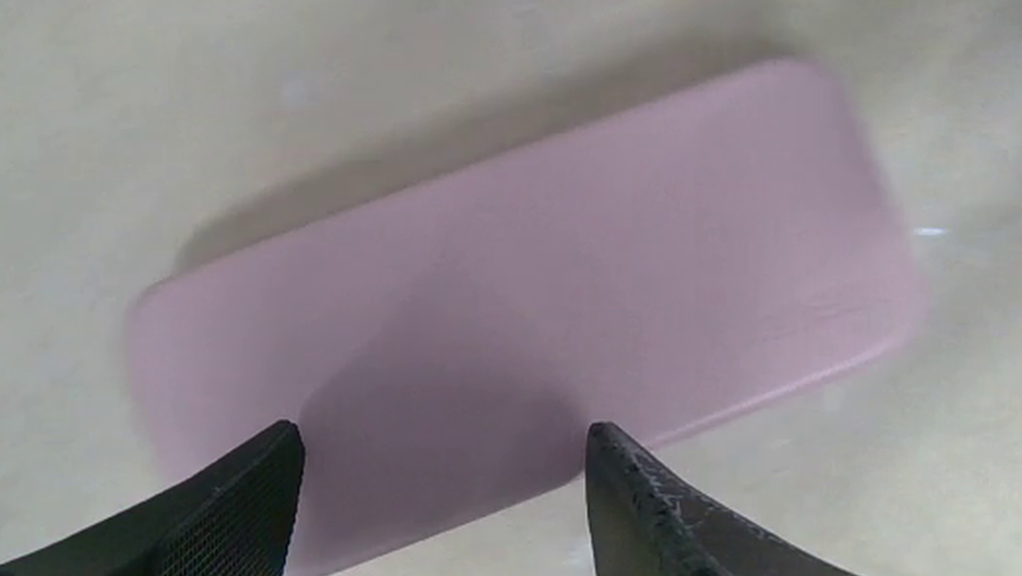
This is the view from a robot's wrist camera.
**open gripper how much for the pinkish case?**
2.5 inches.

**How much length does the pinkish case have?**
6.1 inches.

